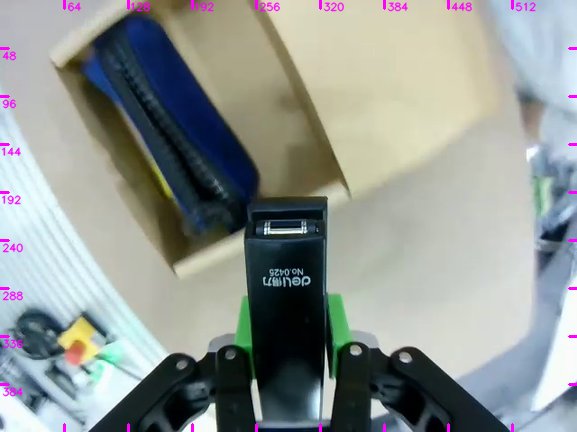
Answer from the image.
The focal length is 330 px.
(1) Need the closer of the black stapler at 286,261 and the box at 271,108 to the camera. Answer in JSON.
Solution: {"answer": "black stapler"}
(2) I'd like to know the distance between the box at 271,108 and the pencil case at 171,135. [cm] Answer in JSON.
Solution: {"answer_cm": 13.0}
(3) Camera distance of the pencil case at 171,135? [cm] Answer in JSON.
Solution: {"answer_cm": 22.7}
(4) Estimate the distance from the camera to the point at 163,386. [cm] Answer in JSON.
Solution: {"answer_cm": 8.7}
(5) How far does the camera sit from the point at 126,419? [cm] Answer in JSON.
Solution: {"answer_cm": 7.1}
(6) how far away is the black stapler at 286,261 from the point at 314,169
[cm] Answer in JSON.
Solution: {"answer_cm": 26.0}
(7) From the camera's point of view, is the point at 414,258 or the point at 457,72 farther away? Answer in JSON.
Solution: {"answer": "point at 414,258"}
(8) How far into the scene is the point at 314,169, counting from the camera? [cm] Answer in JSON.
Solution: {"answer_cm": 35.2}
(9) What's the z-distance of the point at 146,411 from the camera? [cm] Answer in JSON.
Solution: {"answer_cm": 7.6}
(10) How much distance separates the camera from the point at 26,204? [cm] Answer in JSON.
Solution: {"answer_cm": 46.5}
